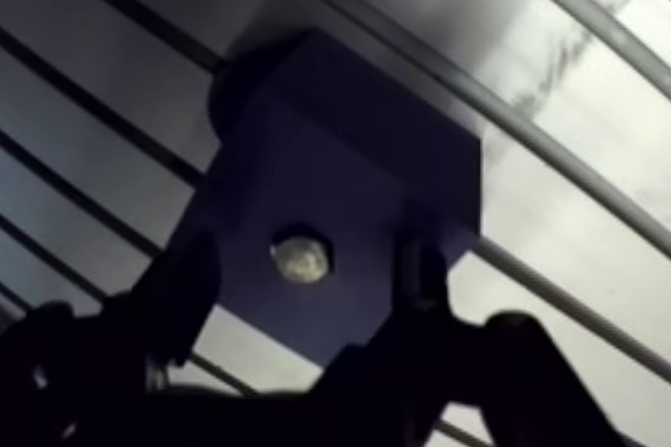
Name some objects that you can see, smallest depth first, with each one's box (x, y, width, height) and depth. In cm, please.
1. dark blue box: [173, 33, 307, 332], 16.6 cm
2. round metallic object: [271, 235, 60, 49], 18.3 cm

